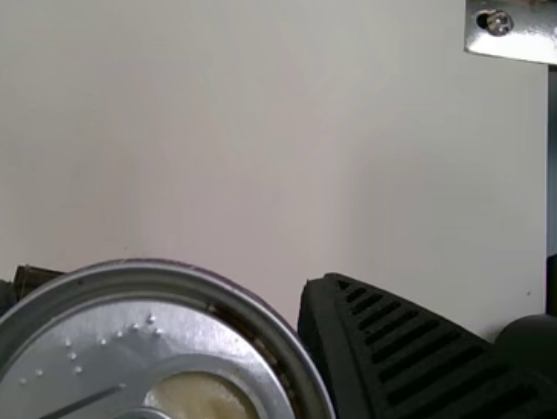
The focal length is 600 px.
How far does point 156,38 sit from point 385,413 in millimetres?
222

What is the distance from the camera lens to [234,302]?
3.78 inches

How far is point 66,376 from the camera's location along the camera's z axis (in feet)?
0.283

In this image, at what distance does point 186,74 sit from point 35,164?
0.077 meters

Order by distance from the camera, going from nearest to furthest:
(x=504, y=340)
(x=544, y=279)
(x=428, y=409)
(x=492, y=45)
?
(x=428, y=409), (x=504, y=340), (x=544, y=279), (x=492, y=45)

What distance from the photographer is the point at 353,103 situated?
27.4 centimetres

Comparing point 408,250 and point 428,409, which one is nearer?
point 428,409

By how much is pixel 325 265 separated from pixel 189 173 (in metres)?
0.069

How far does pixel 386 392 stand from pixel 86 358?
46mm

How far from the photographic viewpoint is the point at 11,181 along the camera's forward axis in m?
0.241

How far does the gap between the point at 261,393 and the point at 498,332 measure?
191mm

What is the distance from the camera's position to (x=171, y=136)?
0.257 m

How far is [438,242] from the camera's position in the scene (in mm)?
263

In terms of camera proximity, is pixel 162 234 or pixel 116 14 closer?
pixel 162 234

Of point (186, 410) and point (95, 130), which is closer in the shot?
point (186, 410)

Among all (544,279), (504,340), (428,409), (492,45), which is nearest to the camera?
(428,409)

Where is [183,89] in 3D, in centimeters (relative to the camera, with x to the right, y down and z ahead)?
(-4.2, -5.3, 26.3)

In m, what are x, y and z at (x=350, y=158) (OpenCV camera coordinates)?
(0.030, -0.022, 0.267)

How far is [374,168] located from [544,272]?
83 millimetres

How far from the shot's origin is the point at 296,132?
0.266 meters

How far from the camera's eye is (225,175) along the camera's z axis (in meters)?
0.256

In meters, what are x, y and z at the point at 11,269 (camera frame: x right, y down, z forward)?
(-0.110, 0.025, 0.232)

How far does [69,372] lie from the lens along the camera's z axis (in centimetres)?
8.7
